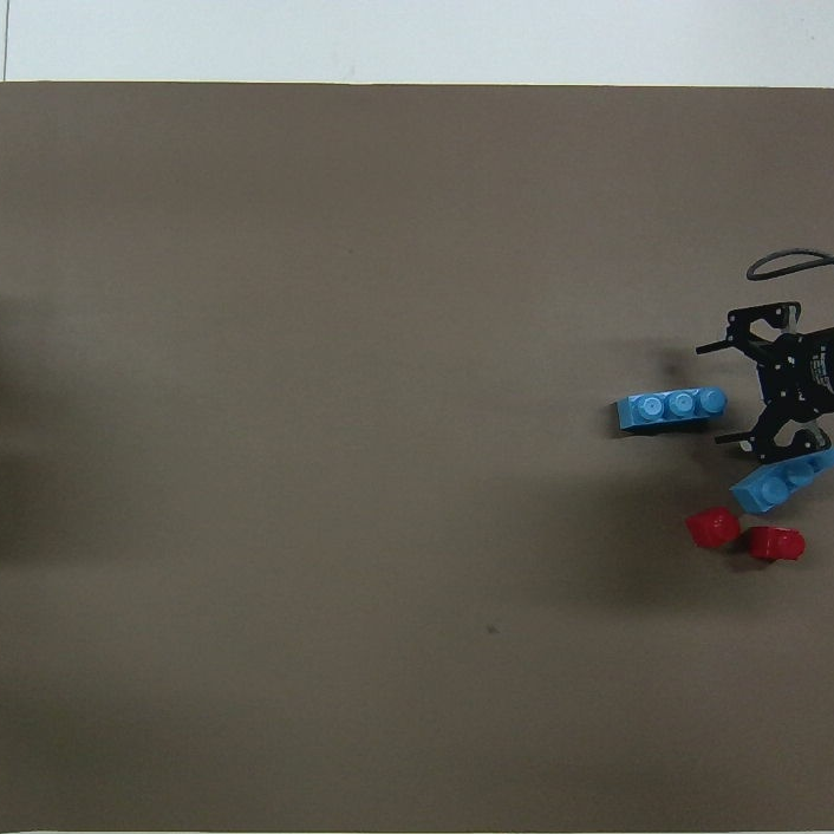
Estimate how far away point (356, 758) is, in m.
0.82
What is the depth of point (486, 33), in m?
0.91
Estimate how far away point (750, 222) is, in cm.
88.2
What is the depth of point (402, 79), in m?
0.90
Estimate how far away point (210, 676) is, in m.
0.83
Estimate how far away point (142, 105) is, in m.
0.89
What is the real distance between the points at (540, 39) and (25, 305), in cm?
64.3
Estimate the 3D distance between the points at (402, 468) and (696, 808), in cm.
44.9
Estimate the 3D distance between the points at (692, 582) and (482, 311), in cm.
35.9
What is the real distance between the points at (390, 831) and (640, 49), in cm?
88.3
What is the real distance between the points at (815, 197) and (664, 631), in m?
0.50
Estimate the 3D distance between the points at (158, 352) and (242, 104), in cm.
29.1
